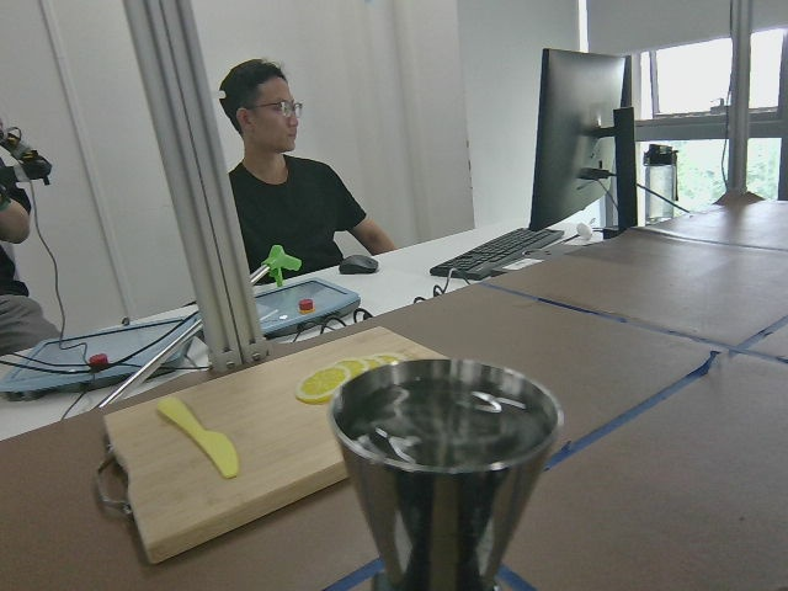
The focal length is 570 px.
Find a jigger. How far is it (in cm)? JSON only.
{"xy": [447, 440], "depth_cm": 13.6}
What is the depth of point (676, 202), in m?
1.375
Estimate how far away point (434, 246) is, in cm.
163.0
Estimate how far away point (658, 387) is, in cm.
53.9
